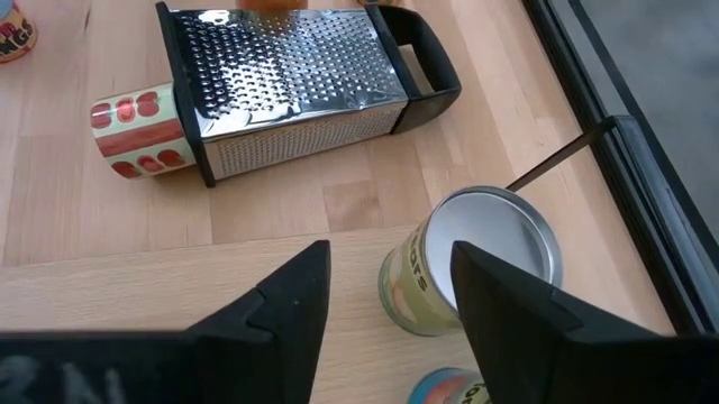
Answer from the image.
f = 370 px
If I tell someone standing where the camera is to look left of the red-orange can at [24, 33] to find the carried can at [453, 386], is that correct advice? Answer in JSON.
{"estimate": "no"}
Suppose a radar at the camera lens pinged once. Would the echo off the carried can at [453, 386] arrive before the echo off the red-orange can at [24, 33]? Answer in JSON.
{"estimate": "yes"}
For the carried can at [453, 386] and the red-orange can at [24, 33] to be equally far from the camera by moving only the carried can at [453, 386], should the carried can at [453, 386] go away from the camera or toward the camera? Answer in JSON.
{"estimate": "away from the camera"}
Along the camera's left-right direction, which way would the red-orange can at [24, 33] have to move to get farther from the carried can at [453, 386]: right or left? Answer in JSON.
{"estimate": "left"}
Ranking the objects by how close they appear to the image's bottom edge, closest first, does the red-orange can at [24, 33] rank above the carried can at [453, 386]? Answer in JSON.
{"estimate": "no"}
